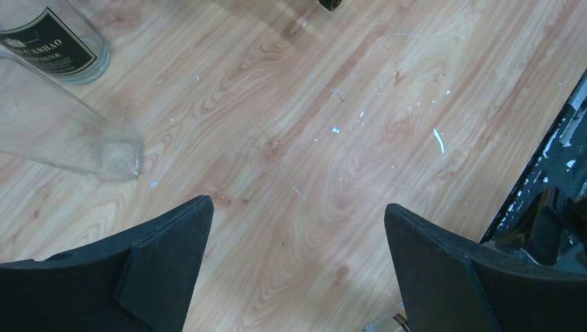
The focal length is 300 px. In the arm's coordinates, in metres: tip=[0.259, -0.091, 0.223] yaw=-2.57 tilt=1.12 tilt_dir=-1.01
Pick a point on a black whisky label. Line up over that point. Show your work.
Black whisky label: pixel (43, 41)
Spot straight below the gripper: (295, 227)
Gap right in the image ≈ -0.256 m
Gap up in the image ≈ 0.172 m
Image right, in the arm's axes = (cos(yaw), sin(yaw)) = (cos(-2.57), sin(-2.57)) = (-0.841, -0.541)
Image up, in the arm's axes = (-sin(yaw), cos(yaw)) = (0.541, -0.841)
Move = gap right × image right + gap up × image up = -0.256 × (-0.841, -0.541) + 0.172 × (0.541, -0.841) = (0.308, -0.006) m
Goal = tip + move = (0.259, -0.091) + (0.308, -0.006) = (0.567, -0.097) m
Distance to move = √(0.308² + (-0.006)²) = 0.308 m
Lined up before the move (within 0.02 m)? 0.308 ≥ 0.02, so no
